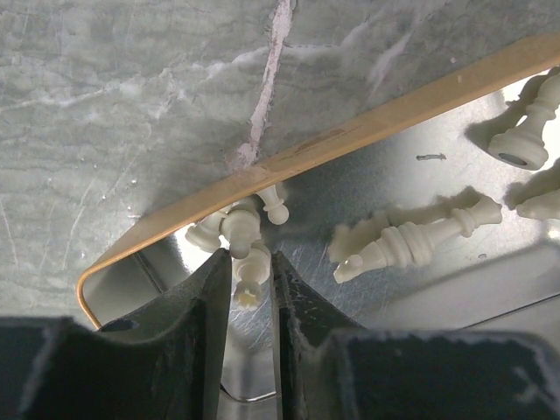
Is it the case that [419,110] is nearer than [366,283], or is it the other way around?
[419,110]

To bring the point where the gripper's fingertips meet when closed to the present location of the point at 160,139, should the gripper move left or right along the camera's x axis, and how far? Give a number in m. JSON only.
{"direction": "left", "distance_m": 0.038}

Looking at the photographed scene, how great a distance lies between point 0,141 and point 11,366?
0.541ft

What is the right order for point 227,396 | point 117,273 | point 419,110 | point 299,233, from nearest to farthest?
point 419,110 → point 117,273 → point 299,233 → point 227,396

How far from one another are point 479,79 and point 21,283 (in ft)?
0.698

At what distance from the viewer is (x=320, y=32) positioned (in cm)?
14.2

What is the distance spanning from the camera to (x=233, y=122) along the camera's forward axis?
0.153 meters

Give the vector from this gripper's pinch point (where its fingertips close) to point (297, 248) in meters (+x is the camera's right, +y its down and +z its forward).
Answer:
(0.019, -0.001, 0.021)

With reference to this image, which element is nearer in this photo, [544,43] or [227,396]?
[544,43]

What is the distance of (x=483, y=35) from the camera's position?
14.1cm

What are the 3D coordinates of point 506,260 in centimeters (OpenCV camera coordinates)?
(10.0, 2.2, 17.1)

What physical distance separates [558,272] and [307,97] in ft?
0.449

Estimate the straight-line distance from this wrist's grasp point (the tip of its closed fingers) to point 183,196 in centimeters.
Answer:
4.2

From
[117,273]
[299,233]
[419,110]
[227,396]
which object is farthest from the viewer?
[227,396]

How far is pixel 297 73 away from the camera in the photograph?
5.77 inches

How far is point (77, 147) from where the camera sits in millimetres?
157

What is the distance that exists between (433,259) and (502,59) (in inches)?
3.33

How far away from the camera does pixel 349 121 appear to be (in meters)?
0.151

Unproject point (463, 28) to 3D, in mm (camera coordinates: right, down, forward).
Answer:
(67, -67, 141)

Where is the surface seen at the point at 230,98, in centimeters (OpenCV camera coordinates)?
(-2.0, -4.4, 15.0)

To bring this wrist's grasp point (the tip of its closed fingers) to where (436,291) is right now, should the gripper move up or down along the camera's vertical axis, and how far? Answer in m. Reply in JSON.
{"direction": "down", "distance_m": 0.019}

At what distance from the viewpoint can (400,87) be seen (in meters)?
0.148

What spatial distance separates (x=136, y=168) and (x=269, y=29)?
0.257ft

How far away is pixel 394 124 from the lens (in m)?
0.106

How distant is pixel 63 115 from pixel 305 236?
11.4 centimetres

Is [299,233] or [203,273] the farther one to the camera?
[299,233]

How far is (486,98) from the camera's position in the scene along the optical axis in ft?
0.484
